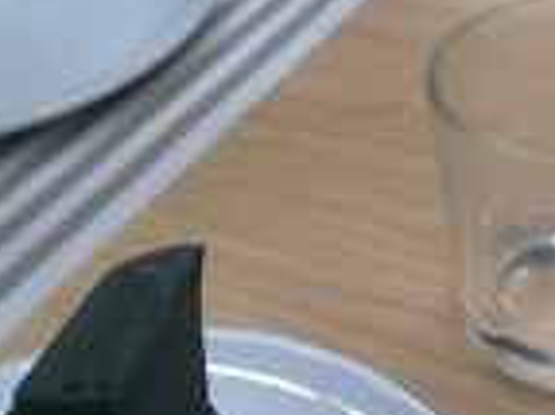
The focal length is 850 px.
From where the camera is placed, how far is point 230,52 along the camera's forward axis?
403 millimetres

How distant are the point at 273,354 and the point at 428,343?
2.02 inches

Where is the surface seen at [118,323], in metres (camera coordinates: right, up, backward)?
(-0.015, -0.011, -0.082)

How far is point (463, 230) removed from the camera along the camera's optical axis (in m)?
0.208

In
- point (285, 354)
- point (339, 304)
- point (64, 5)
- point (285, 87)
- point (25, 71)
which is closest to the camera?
point (285, 354)

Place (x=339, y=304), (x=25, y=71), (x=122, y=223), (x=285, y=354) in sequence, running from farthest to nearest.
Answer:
(x=25, y=71), (x=122, y=223), (x=339, y=304), (x=285, y=354)

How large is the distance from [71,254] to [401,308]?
125 millimetres

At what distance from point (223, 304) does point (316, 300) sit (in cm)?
3.1

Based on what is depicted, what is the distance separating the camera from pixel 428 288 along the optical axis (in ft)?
0.864

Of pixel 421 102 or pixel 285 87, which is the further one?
pixel 285 87

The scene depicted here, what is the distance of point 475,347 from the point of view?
24.1 cm

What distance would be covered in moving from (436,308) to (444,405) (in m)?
0.037

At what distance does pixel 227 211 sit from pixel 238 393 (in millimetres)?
101

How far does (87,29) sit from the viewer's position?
0.444 metres

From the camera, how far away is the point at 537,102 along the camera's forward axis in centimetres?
23.5

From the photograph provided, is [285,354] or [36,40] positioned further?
[36,40]

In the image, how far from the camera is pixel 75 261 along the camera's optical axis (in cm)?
30.8

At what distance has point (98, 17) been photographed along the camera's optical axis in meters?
0.451

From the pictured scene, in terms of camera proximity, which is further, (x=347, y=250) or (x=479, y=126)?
(x=347, y=250)

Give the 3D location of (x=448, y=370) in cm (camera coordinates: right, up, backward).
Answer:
(5.0, -4.7, -23.8)

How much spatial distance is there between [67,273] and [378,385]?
13.9cm

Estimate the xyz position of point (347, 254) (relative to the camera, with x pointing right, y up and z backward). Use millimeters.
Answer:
(24, -16, -283)

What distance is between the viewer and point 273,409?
22.0 centimetres
